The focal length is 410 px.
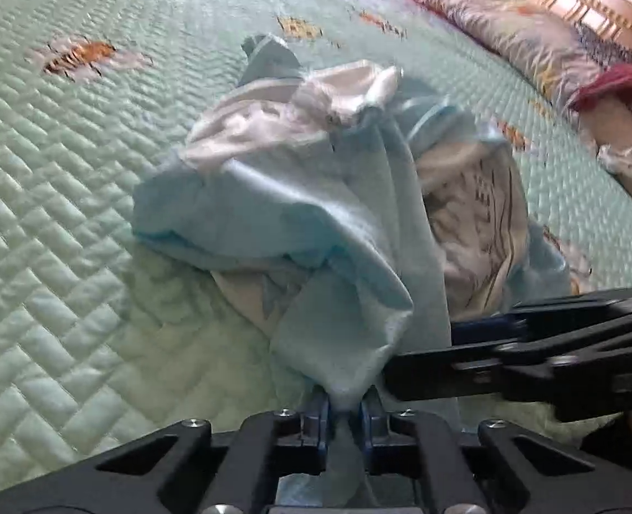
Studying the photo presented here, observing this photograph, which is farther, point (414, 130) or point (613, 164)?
point (613, 164)

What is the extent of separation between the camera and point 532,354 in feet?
0.394

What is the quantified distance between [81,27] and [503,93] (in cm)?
76.8

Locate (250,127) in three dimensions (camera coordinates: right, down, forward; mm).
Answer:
(-42, -81, 250)

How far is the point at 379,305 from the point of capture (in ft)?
0.594

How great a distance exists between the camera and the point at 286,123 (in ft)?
0.847

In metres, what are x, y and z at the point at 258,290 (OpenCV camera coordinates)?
(-0.030, 0.017, 0.213)

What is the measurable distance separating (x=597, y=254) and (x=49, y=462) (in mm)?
536

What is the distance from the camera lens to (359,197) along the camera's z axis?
24.0 cm

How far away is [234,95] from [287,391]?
228mm

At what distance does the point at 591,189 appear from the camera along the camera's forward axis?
58.0 centimetres

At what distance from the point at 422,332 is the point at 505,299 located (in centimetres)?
9.9

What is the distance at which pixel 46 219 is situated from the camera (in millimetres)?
202

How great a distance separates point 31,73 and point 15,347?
29.1 centimetres

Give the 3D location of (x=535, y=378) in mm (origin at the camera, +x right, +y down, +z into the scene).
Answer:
(68, 37, 112)

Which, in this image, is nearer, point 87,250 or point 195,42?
point 87,250

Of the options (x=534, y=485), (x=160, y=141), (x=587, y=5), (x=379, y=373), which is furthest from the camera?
(x=587, y=5)

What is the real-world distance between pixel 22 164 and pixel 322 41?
46.3cm

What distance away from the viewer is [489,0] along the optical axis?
117.1 centimetres

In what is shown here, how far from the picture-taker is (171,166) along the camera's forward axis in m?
0.210

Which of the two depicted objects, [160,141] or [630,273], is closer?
[160,141]

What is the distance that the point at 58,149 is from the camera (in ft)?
0.789

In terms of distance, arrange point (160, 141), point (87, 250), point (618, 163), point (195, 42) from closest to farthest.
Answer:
1. point (87, 250)
2. point (160, 141)
3. point (195, 42)
4. point (618, 163)
